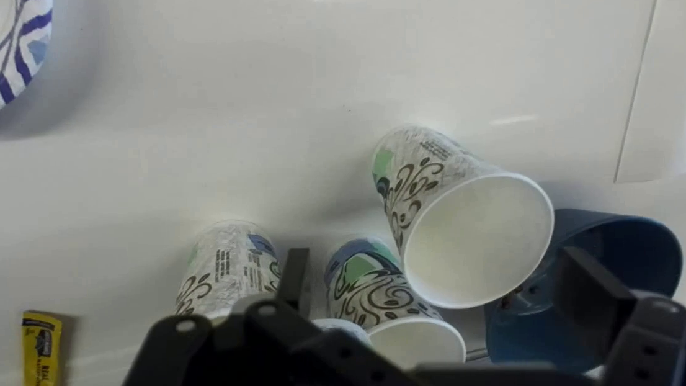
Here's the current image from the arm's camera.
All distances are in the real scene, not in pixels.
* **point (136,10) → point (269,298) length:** 21 centimeters.
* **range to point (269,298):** 12 centimeters.
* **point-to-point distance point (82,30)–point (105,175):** 9 centimeters.
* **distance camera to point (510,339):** 42 centimeters.
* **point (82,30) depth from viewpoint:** 25 centimeters.
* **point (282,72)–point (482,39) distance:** 13 centimeters.
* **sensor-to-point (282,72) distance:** 29 centimeters.
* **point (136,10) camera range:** 25 centimeters.
